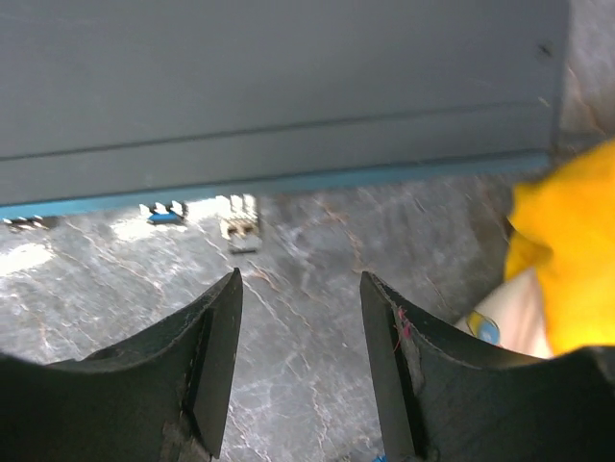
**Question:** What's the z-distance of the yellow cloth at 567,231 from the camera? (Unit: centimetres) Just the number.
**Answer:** 13.2

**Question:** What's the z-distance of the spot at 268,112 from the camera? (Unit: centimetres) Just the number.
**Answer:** 11.9

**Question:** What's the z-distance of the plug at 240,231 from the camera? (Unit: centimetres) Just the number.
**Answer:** 14.4

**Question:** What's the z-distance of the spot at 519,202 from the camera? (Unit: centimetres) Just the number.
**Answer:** 14.0

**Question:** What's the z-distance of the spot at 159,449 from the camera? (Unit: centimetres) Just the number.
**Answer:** 6.9

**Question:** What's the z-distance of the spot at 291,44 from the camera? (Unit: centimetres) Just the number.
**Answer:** 11.3

